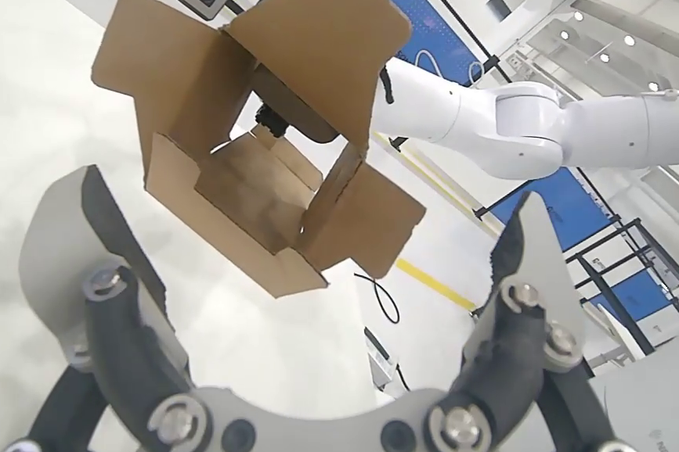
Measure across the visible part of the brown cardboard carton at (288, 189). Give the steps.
True size ≈ 11.7 cm
Opposite edges: (240, 14), (315, 287)
Apparent size = √((315 − 240)² + (287 − 14)²) = 283 px
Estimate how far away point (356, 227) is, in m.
0.153
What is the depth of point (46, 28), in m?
0.427
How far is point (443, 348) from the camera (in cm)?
191.6
